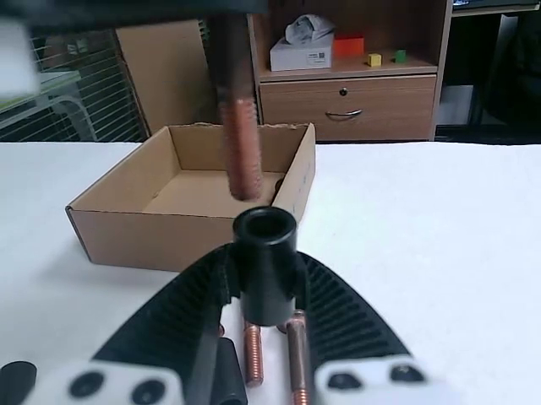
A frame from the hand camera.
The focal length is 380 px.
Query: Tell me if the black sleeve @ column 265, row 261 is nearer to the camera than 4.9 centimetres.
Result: no
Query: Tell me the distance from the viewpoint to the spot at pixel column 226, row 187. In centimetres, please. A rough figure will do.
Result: About 37 centimetres.
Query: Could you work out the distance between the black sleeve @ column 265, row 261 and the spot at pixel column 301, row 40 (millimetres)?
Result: About 1184 millimetres, straight-line.
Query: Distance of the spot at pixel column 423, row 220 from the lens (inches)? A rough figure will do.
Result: It's 12 inches away.
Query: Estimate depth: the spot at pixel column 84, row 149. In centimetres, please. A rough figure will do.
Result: That's 51 centimetres.
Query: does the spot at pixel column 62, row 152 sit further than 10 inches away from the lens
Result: yes
